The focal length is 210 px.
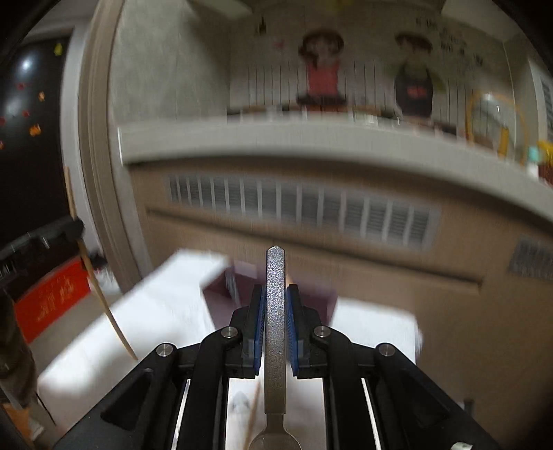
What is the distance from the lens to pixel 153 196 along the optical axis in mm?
525

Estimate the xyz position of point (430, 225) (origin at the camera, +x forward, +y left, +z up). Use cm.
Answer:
(27.1, -24.5, 1.3)

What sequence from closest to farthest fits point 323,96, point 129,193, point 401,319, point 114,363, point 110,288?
point 114,363
point 401,319
point 129,193
point 323,96
point 110,288

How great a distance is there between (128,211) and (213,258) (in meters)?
0.35

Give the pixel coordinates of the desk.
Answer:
(156, 311)

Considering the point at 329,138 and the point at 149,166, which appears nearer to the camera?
the point at 329,138

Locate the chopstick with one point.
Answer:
[107, 311]

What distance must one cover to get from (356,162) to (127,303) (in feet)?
1.75

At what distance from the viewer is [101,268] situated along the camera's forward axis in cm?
119.1

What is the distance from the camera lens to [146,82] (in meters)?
0.48

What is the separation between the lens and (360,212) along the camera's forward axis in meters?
0.32

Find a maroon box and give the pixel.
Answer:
[221, 294]

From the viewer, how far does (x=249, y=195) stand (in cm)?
39.2

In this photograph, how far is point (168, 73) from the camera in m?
0.54

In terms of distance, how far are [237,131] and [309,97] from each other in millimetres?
623

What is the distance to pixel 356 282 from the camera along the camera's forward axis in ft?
1.23

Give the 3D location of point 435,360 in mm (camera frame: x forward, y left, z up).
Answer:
(355, -410, -323)

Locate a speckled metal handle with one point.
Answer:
(275, 311)

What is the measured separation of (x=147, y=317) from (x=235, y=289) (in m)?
0.21

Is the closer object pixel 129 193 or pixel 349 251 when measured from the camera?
pixel 349 251

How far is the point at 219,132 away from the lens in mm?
334
